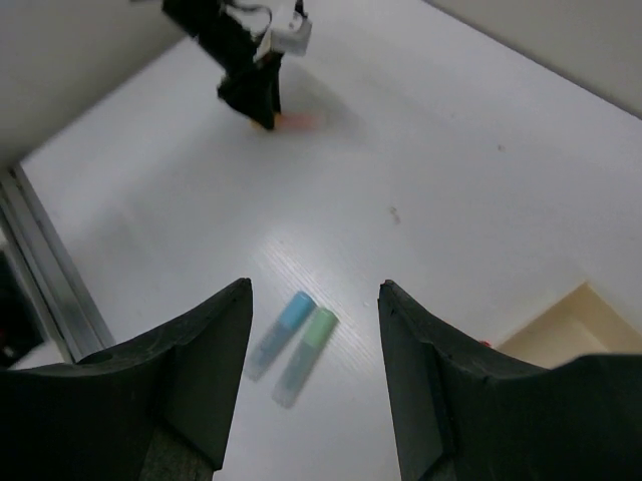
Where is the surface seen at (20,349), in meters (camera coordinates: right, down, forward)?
(-0.423, 0.153, 0.532)

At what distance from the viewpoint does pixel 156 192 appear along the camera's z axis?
0.602 meters

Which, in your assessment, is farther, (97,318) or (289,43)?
(97,318)

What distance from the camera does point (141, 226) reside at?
0.582 metres

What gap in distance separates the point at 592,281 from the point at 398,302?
1.364 ft

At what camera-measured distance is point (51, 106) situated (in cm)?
70.3

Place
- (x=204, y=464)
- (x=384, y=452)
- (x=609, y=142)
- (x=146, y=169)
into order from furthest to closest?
(x=146, y=169), (x=609, y=142), (x=384, y=452), (x=204, y=464)

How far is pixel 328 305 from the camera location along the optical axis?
480mm

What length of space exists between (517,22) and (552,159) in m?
0.209

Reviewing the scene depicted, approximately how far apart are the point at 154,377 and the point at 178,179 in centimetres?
58.3

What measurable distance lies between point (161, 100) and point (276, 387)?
52.6cm

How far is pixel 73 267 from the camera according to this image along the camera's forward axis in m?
0.578

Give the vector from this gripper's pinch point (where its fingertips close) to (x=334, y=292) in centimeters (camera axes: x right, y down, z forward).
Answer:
(1.2, 4.8, 33.6)

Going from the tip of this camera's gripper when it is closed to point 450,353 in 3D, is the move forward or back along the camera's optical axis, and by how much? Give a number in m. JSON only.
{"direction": "back", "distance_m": 0.069}

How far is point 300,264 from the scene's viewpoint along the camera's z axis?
20.00 inches

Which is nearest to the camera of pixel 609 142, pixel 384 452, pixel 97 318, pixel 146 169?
pixel 384 452

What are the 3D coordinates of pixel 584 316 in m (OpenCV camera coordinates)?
(0.262, 0.081, 0.401)

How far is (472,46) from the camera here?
59.3cm

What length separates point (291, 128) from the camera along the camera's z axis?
599 millimetres

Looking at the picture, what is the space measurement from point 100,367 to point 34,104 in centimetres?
82.2

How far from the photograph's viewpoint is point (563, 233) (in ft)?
1.502

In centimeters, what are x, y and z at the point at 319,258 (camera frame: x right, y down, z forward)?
(-1.3, 2.6, 50.6)

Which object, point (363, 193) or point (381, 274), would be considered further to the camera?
point (363, 193)

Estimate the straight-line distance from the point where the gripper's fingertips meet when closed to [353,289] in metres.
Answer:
0.337

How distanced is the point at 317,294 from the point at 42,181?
1.747ft

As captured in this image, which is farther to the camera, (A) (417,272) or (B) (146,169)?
(B) (146,169)

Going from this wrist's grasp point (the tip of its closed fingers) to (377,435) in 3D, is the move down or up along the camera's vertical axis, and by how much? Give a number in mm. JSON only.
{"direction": "down", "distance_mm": 190}
